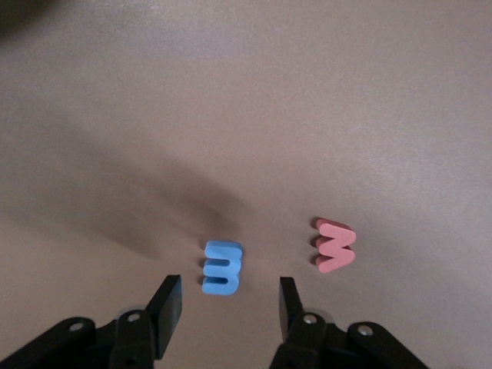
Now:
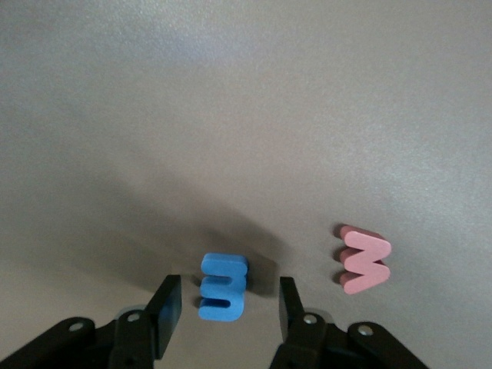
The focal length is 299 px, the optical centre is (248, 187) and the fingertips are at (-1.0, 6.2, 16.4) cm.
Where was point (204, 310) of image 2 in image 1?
[206, 286]
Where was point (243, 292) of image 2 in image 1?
[238, 272]
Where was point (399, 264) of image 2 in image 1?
[362, 249]
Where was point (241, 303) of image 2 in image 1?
[236, 280]
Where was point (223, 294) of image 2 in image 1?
[222, 274]
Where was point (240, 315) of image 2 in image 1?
[235, 290]
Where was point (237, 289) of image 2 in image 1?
[234, 269]
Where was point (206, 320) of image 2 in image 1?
[208, 294]
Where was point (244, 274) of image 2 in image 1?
[239, 258]
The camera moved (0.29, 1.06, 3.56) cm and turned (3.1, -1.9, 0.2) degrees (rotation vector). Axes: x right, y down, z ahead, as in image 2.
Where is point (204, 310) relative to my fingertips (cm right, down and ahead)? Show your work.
In image 1: (206, 286)
Lens distortion: small
Without the rotation = (206, 286) rotated by (-3.1, 1.9, -0.2) degrees = (216, 304)
Disparity in x = 216 − 204 = 12 px
Pixels from centre = 216 − 248 = -32 px
Depth = (focal length × move right − pixels from centre × move ahead) / disparity = (299 × 0.29 − (-32) × 3.56) / 12 = (86.71 − (-113.92)) / 12 = 200.63 / 12 = 16.7 cm
Right of the camera = (x − centre x) × depth / focal length = (204 − 248) × 16.7 / 299 = -2.5 cm
Down from the camera = (y − centre y) × depth / focal length = (310 − 187) × 16.7 / 299 = 6.9 cm
From the fingertips = (right, down, depth) − fingertips = (-2.5, 6.9, 16.7) − (-1.0, 6.2, 16.4) = (-1.5, 0.7, 0.3) cm
Between the fingers? yes
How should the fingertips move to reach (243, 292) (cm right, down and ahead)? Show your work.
In image 1: (238, 272)
Lens distortion: small
Without the rotation = (238, 272) rotated by (-3.1, 1.9, -0.2) degrees = (248, 290)
Disparity in x = 248 − 243 = 5 px, too small to triangulate
Depth ≈ 15.6 cm
Right of the camera = (x − centre x) × depth / focal length = (243 − 248) × 15.6 / 299 = -0.3 cm
Down from the camera = (y − centre y) × depth / focal length = (292 − 187) × 15.6 / 299 = 5.5 cm
From the fingertips = (right, down, depth) − fingertips = (-0.3, 5.5, 15.6) − (-1.0, 6.2, 16.4) = (0.7, -0.7, -0.8) cm
Between the fingers? yes
